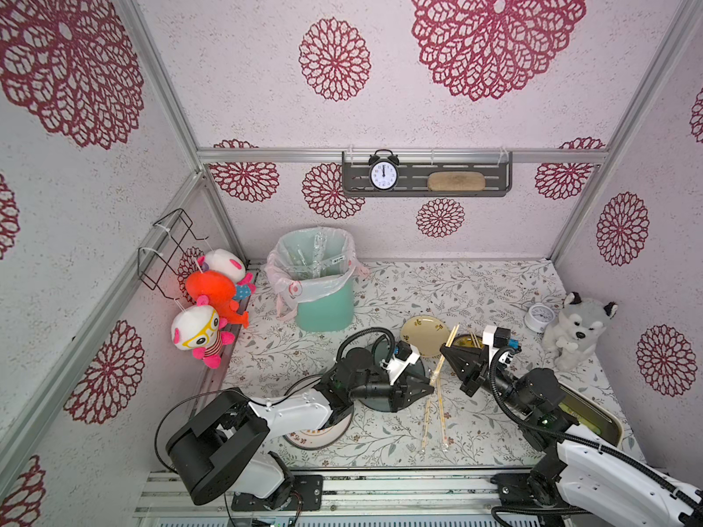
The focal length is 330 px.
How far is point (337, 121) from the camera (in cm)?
88.4
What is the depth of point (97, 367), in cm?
64.3
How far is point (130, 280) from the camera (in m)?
0.687
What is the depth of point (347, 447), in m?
0.824
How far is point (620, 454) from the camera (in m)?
0.517
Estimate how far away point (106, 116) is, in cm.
65.9
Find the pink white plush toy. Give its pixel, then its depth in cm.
(220, 261), 95.6 cm
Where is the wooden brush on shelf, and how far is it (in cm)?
(436, 181), 92.5 cm
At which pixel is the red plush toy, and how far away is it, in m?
(219, 289), 0.924 m
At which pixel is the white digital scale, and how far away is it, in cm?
(564, 393), 56.5 cm
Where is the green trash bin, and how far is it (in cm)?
(313, 267), 92.3 cm
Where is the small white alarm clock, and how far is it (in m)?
(539, 315), 1.034 m
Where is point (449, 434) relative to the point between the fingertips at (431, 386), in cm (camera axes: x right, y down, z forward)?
6.0, 15.1, 8.8
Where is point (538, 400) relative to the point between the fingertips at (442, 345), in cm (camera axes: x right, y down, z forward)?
15.0, 7.7, -11.6
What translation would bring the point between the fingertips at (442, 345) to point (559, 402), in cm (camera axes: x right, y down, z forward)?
17.5, 7.3, -13.5
